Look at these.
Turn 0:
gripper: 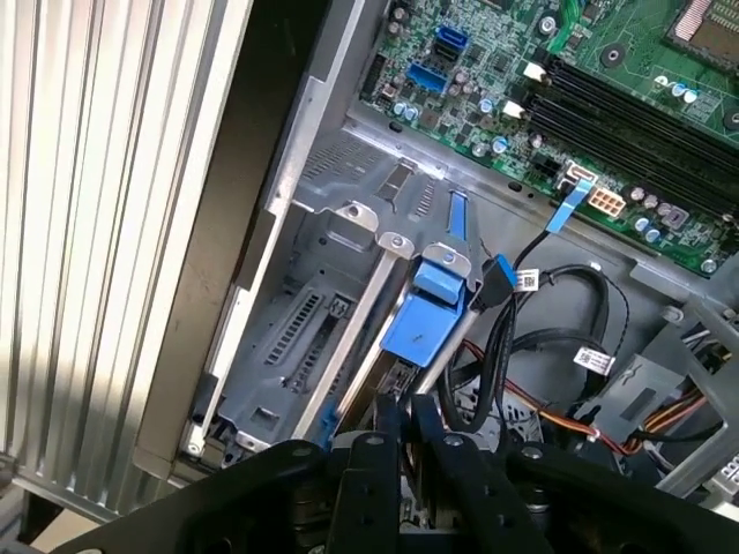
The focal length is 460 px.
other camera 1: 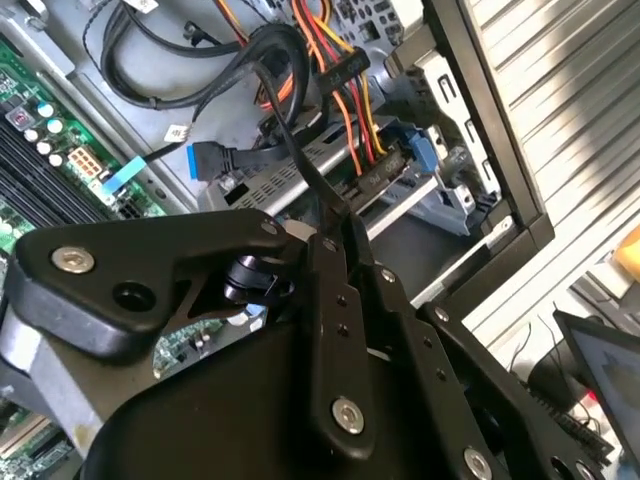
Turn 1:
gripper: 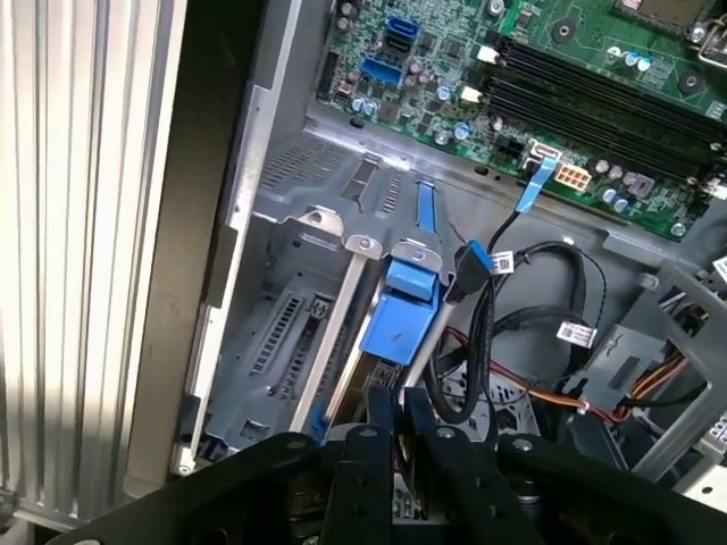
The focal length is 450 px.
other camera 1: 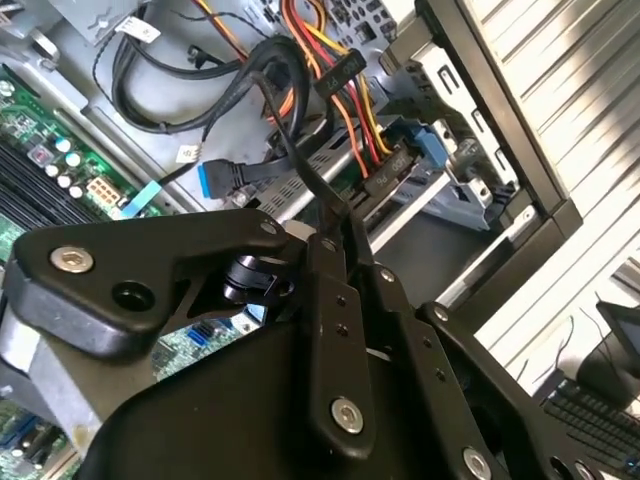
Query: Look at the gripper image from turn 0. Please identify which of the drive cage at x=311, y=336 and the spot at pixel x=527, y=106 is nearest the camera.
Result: Looks like the spot at pixel x=527, y=106.
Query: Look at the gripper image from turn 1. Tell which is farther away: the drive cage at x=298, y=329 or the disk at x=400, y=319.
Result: Looks like the drive cage.
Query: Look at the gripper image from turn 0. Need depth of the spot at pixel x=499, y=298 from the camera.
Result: Approximately 255mm.
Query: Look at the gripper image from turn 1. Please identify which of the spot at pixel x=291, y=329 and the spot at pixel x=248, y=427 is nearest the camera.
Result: The spot at pixel x=248, y=427 is closest.
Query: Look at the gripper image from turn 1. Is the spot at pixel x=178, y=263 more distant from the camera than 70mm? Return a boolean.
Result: true
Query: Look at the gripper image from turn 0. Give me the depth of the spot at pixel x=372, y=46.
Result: 261mm.
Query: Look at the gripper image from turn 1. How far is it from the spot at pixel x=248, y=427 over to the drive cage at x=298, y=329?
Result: ~88mm
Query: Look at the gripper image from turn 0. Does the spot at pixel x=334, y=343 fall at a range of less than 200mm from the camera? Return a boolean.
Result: false
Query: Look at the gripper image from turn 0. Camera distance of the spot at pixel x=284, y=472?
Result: About 101mm.
